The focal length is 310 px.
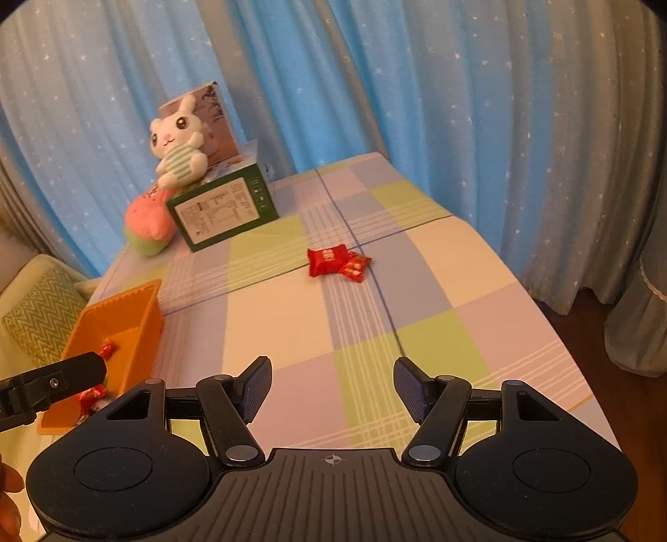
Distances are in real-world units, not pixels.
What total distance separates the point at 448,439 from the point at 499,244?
1.176m

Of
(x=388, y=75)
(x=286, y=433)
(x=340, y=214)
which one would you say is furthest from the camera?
(x=388, y=75)

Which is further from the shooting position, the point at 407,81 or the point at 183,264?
the point at 407,81

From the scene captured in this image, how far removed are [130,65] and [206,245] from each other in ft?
2.366

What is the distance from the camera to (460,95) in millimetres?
651

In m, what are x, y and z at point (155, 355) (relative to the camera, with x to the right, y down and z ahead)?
(-0.276, 0.104, 0.425)

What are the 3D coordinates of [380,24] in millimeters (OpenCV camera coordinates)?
(122, -670, 571)

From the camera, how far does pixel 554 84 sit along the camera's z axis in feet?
1.907

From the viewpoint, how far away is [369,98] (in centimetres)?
67.4

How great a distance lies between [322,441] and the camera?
28.0cm

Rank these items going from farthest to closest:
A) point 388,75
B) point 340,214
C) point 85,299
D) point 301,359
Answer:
point 85,299 → point 388,75 → point 340,214 → point 301,359

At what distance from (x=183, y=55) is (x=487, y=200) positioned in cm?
105.0

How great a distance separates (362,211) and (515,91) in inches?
24.90

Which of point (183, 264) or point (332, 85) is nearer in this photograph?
point (183, 264)

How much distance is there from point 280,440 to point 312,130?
83.2 cm

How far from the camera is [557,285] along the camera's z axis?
1033 millimetres

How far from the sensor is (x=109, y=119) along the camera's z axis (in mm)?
714

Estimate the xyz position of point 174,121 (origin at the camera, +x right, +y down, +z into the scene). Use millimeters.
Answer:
(-320, -338, 506)

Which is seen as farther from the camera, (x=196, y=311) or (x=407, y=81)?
(x=407, y=81)

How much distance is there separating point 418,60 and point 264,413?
34.01 inches

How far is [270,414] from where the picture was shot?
0.316m

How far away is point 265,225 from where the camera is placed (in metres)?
0.618

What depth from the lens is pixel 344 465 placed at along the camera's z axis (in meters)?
0.054
